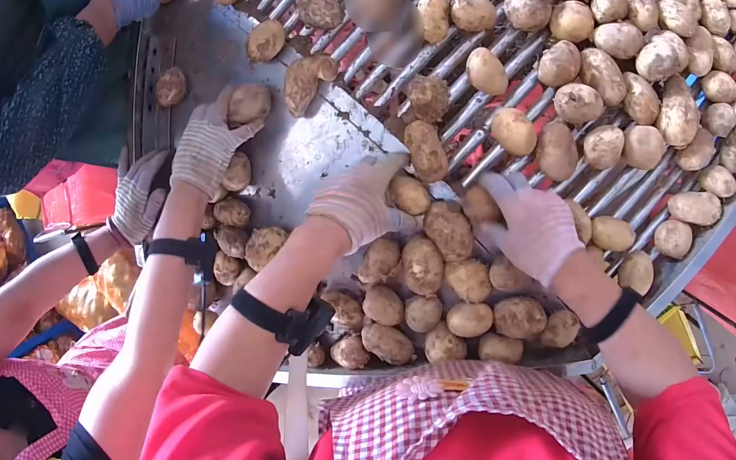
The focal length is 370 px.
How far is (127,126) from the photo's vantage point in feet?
1.65

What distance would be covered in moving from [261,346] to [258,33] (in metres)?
0.39

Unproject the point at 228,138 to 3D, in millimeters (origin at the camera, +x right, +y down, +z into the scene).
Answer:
(-184, -120, 449)

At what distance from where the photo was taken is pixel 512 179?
1.289ft

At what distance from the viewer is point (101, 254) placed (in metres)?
0.48

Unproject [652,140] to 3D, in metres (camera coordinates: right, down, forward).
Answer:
(0.354, -0.114, 0.347)

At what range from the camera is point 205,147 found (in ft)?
1.44

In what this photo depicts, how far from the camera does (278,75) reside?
484 millimetres

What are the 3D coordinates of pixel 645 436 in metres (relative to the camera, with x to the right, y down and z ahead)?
(0.228, 0.172, 0.200)

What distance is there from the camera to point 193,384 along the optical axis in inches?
10.68

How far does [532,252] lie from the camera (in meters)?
0.36

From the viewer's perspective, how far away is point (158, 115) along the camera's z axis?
53.0cm

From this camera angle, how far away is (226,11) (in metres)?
0.47

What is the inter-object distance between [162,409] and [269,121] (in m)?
0.41

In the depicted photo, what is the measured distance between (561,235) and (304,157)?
13.74 inches

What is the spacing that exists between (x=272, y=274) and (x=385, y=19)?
0.33 m

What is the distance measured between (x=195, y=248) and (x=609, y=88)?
0.57m

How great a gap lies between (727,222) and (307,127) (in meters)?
0.63
